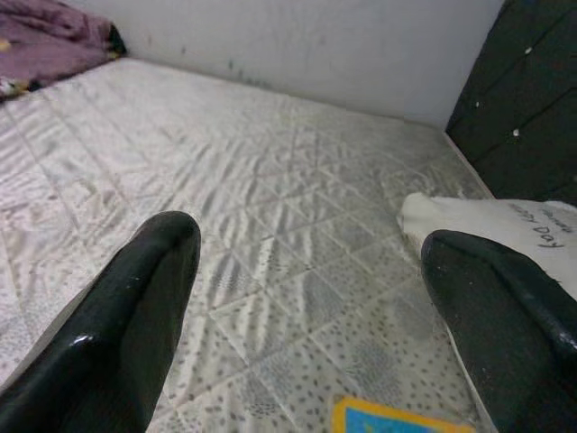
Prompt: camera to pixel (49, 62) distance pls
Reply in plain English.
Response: Pixel (49, 62) sits 108.5 centimeters from the camera.

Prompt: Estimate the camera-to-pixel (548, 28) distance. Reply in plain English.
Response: The distance between the lens and pixel (548, 28) is 92.0 centimeters.

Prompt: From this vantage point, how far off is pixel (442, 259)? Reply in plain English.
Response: The camera is separated from pixel (442, 259) by 9.3 centimeters.

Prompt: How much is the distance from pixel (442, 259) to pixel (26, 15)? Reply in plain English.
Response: The distance from pixel (442, 259) to pixel (26, 15) is 165.9 centimeters.

